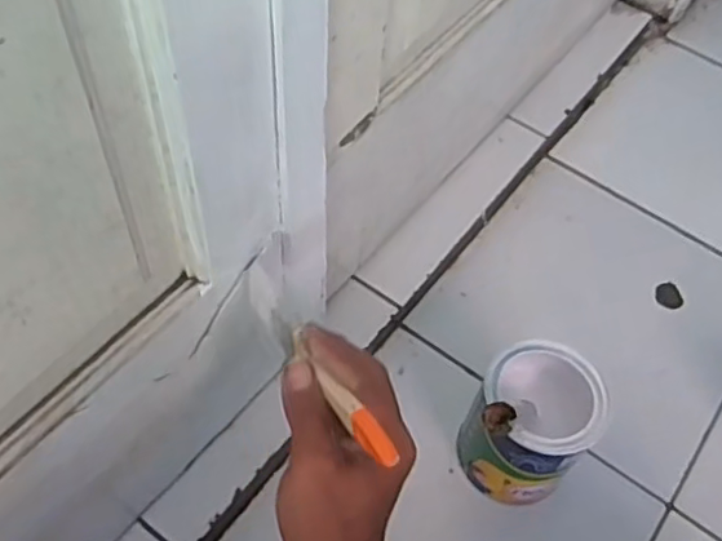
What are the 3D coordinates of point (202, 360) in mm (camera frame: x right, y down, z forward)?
(-114, 65, 545)

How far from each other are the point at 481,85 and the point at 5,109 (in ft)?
1.816

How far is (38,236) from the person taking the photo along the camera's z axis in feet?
1.132

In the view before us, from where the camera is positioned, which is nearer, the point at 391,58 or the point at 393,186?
the point at 391,58

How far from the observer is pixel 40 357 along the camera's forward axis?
40.5 cm

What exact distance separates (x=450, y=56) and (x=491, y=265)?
25.0 centimetres

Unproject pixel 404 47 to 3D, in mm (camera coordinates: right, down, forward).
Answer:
(33, -169, 576)

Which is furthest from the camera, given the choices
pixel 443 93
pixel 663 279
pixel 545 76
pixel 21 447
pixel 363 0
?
pixel 545 76

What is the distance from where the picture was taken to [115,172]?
369 mm

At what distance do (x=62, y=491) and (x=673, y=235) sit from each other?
701 mm

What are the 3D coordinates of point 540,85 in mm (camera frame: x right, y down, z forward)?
(225, -231, 956)

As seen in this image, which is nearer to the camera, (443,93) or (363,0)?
(363,0)

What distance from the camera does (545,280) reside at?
815 millimetres

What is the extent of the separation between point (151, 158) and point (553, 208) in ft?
1.913

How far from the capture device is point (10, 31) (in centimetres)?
27.5

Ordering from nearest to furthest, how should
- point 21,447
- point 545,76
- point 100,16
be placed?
point 100,16 < point 21,447 < point 545,76

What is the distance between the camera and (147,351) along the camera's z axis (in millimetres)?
481

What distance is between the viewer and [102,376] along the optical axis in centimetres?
45.5

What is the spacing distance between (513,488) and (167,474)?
0.292 meters

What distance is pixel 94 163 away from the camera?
349 mm

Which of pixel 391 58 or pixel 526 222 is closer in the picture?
pixel 391 58

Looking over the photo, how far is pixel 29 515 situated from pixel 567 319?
539 mm

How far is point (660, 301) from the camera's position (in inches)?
32.13
